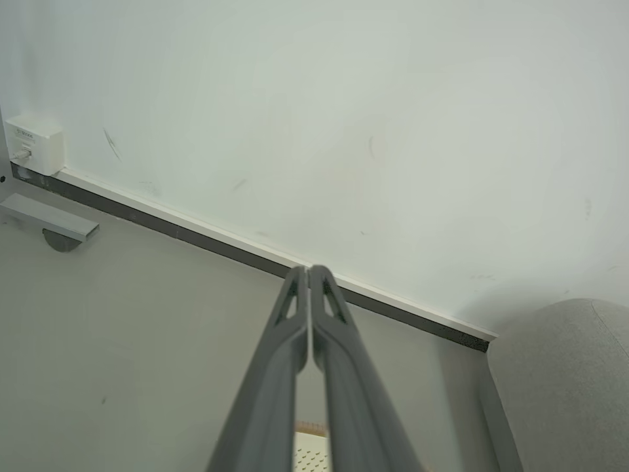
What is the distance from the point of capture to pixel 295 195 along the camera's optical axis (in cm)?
65.5

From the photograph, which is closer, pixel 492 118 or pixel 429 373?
pixel 492 118

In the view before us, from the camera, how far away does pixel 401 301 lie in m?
0.782

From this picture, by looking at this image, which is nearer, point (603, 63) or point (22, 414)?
point (22, 414)

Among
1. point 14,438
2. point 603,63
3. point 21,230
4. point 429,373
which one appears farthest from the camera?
point 429,373

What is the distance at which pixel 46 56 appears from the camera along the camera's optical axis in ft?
1.774

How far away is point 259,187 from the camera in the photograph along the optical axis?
25.66 inches

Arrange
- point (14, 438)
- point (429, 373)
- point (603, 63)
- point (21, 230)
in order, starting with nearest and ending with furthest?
1. point (14, 438)
2. point (603, 63)
3. point (21, 230)
4. point (429, 373)

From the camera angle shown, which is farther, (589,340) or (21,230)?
(21,230)

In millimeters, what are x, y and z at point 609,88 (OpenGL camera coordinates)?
(458, 230, -500)

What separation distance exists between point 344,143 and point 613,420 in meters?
0.575

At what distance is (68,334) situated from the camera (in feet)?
1.585

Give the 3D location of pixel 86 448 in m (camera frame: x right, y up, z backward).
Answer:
(-0.302, -0.282, -0.383)

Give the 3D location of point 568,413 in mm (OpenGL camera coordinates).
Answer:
(387, -270, -470)

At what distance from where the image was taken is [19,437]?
361mm

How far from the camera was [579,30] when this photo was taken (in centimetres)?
46.3

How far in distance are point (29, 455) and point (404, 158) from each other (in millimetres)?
708

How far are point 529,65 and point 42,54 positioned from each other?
81.7 cm

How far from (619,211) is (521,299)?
0.860 feet

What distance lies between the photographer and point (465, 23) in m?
0.474

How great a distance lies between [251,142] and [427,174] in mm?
332

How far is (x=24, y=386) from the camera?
406mm

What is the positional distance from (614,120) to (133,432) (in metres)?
0.886
